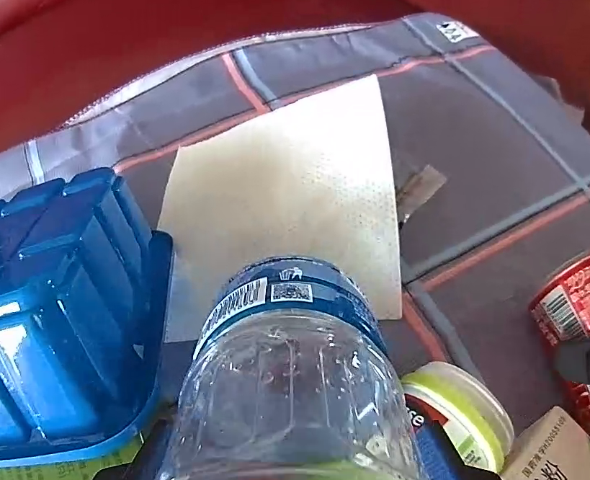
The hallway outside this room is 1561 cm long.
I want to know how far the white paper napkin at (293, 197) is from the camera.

22cm.

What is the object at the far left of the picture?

It is a shiny blue plastic tray turned upside down.

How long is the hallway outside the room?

1561 cm

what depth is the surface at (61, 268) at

12cm.

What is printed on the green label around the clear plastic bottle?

The label around the clear bottle is blue, not green, and it has a barcode and a square code printed in white.

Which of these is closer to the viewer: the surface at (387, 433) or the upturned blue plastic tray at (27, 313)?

The surface at (387, 433).

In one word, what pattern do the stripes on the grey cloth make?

Plaid

